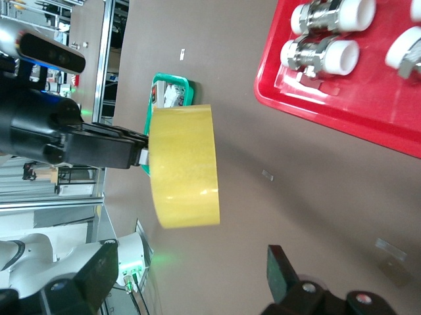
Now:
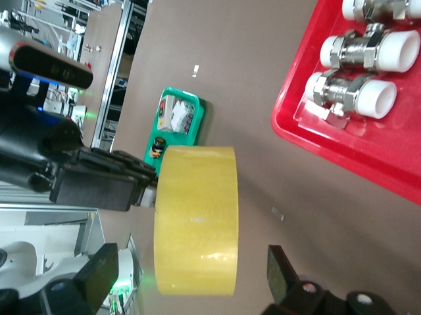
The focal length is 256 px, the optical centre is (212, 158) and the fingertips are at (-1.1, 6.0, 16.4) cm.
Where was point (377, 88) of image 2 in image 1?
[340, 46]
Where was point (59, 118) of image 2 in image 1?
[61, 97]
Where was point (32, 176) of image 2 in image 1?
[45, 147]
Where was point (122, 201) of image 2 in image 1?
[122, 160]
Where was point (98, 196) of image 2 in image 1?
[103, 157]
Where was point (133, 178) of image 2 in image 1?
[130, 140]
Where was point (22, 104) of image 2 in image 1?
[27, 88]
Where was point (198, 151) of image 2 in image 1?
[182, 110]
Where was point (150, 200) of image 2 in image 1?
[146, 158]
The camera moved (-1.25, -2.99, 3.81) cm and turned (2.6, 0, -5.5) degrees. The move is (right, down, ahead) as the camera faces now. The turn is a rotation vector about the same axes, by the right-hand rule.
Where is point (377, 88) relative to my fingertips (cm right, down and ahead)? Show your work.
In image 1: (340, 46)
Lens distortion: small
With the camera's turn undone = (340, 46) rotated by (-2.6, 0, 5.5) degrees = (347, 72)
Shift in x = 347 - 377 = -30 px
Pixels from centre = 347 - 212 = 135 px
Depth = (focal length * move right - pixels from centre * move ahead) / shift = (256 * (-1.25) - 135 * 3.81) / (-30) = (-320 - 514.35) / (-30) = -834.35 / (-30) = 27.8 cm
Right of the camera ~ 18.3 cm
Down from the camera ~ -7.8 cm
Offset = (right, down, depth) - fingertips = (18.3, -7.8, 27.8) - (-1.1, 6.0, 16.4) = (19.4, -13.8, 11.4) cm
Between the fingers? no
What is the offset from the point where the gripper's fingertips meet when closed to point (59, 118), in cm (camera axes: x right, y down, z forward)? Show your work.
In image 1: (61, 97)
Lens distortion: small
With the camera's turn undone = (61, 97) rotated by (-2.6, 0, 5.5) degrees = (69, 95)
Shift in y = 95 - 118 = -23 px
Pixels from centre = 95 - 158 = -63 px
Depth = (focal length * move down - pixels from centre * move ahead) / shift = (256 * (-2.99) - (-63) * 3.81) / (-23) = (-765.44 - (-240.03)) / (-23) = -525.41 / (-23) = 22.8 cm
Right of the camera ~ -13.8 cm
Down from the camera ~ -3.6 cm
Offset = (right, down, depth) - fingertips = (-13.8, -3.6, 22.8) - (-1.1, 6.0, 16.4) = (-12.7, -9.6, 6.4) cm
Between the fingers? no
